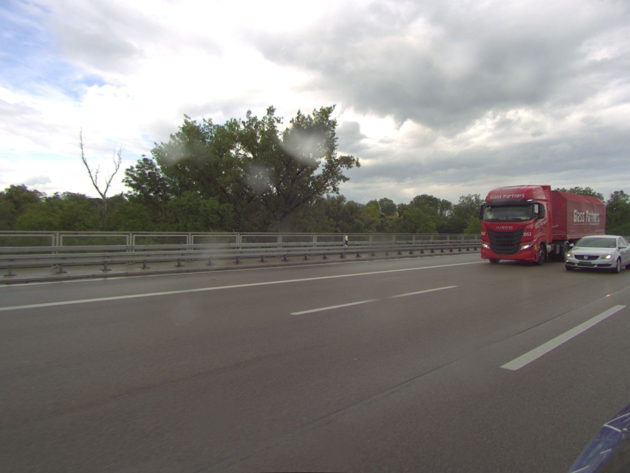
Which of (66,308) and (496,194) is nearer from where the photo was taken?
(66,308)

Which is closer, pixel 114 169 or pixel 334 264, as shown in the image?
pixel 334 264

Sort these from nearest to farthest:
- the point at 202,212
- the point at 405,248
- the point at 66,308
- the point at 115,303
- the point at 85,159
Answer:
the point at 66,308, the point at 115,303, the point at 405,248, the point at 202,212, the point at 85,159

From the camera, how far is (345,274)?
13781mm

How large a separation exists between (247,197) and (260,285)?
28.6 metres

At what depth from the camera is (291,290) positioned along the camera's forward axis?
10.1m

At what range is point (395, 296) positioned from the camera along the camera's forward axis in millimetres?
9218

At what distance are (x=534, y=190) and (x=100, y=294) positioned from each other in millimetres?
18445

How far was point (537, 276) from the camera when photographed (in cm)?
1378

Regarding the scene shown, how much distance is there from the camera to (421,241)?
26.6 m

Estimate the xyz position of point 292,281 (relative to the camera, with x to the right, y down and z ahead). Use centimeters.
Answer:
(-69, 132, 1204)

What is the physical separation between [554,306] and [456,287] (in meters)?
2.88

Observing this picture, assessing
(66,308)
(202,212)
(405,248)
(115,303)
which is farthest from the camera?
(202,212)

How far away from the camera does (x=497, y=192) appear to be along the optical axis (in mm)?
19897

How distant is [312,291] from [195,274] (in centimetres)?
534

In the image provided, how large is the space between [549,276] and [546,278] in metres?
1.01

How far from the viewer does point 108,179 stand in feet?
134

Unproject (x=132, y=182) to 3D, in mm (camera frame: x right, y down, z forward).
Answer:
(-22822, -6455, 48148)

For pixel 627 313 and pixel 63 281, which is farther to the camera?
pixel 63 281

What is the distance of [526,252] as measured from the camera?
18.6m

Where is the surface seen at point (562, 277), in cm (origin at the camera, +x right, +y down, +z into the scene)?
(843, 134, 1365)

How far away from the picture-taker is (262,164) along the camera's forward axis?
30783 millimetres

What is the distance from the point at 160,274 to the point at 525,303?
35.3 feet
